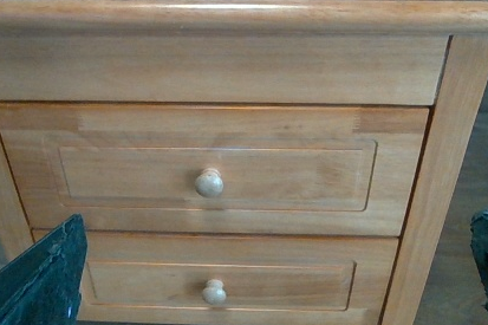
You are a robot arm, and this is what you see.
1. Estimate the distance between the camera and the drawer at <208, 168>. Answer in a sentence.
As far as I can tell, the drawer at <208, 168> is 16.6 in from the camera.
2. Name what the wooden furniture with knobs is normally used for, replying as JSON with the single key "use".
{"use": "storing items in drawers"}
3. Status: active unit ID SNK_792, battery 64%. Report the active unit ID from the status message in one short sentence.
The active unit ID is SNK_792.
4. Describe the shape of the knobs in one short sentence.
The knobs are rounded.
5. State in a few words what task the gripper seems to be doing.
Possibly opening a drawer
